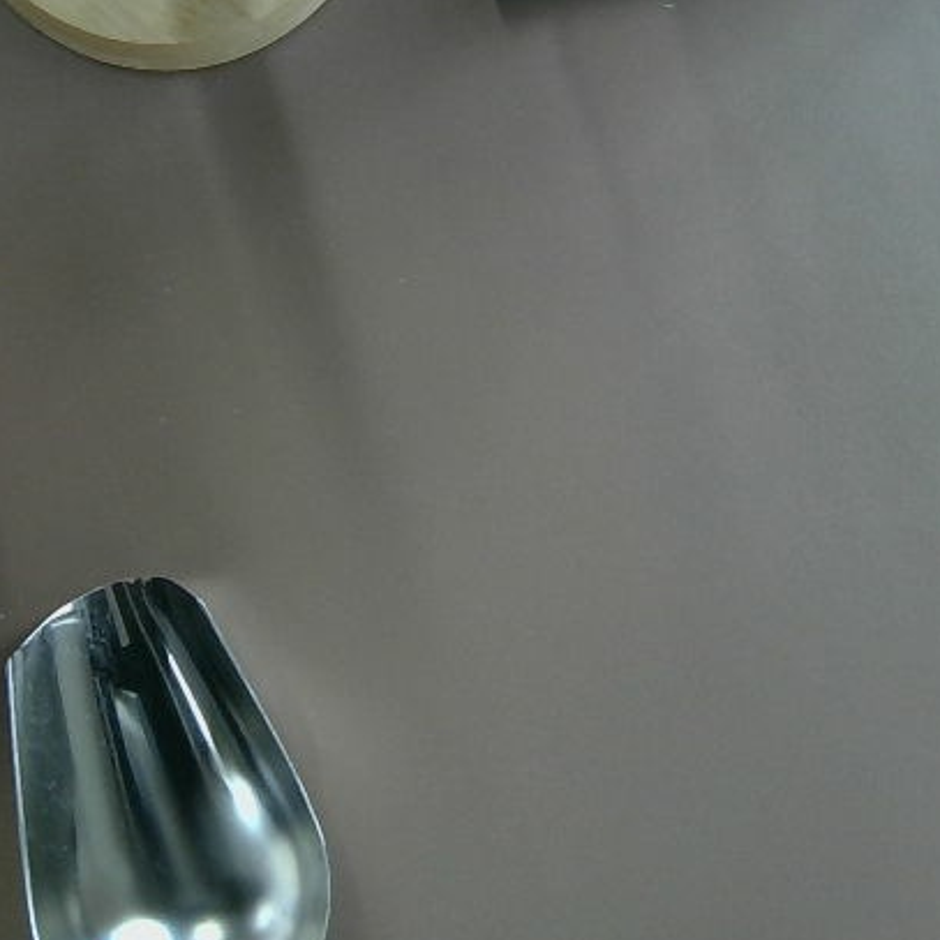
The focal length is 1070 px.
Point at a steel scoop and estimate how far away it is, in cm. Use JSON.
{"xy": [174, 844], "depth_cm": 34.9}
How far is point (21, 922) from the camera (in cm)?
37.5
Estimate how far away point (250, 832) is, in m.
0.346
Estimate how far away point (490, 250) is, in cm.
37.0
